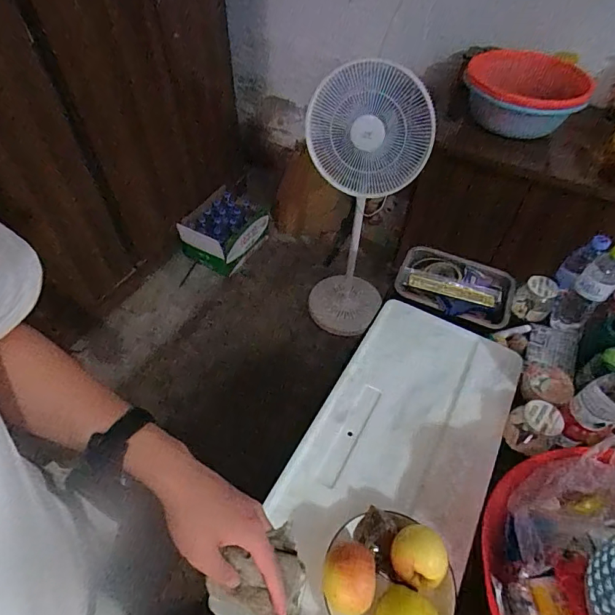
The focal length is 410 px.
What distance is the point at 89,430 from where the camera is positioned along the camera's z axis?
39.3cm

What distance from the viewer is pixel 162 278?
1.833 metres

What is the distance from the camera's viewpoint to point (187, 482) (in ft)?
1.303

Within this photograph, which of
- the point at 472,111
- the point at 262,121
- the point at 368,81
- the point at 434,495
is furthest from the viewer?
the point at 262,121

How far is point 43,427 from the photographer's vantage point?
391mm

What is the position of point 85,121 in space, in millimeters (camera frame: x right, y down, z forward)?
(-746, -624, 1390)

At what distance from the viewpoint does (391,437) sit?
720mm

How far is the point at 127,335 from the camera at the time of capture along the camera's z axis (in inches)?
69.90

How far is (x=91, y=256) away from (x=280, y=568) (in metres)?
1.670

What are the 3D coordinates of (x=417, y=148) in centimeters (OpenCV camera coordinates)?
(31.3, -45.3, 118.2)

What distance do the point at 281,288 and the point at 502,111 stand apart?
1.195 m

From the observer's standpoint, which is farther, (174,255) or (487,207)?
(174,255)

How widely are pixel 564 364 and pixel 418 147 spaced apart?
2.306 ft

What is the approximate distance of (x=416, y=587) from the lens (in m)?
0.537

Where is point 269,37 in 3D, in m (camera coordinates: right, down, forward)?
(-0.181, -1.270, 1.947)

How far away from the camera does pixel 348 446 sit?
0.709 m

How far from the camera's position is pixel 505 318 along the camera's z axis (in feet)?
2.916

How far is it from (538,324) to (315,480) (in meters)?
0.593

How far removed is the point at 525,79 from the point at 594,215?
53.7 centimetres

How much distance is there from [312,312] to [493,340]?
109.5cm

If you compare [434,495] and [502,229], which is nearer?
[434,495]

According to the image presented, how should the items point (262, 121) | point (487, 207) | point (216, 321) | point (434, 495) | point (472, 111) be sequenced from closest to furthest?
point (434, 495) → point (472, 111) → point (487, 207) → point (216, 321) → point (262, 121)
